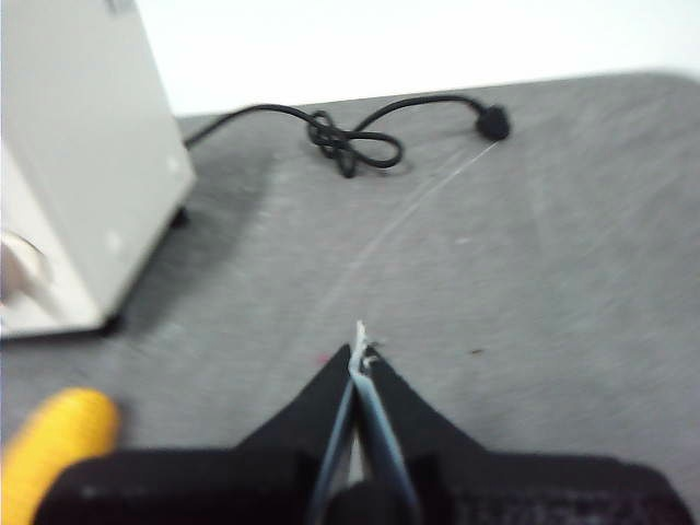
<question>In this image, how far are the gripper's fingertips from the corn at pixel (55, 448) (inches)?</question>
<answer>7.3 in</answer>
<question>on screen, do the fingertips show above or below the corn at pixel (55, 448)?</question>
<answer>above</answer>
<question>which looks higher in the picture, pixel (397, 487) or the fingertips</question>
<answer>the fingertips</answer>
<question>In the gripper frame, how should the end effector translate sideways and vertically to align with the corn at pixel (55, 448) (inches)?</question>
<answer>left by 5.6 in / down by 3.7 in</answer>
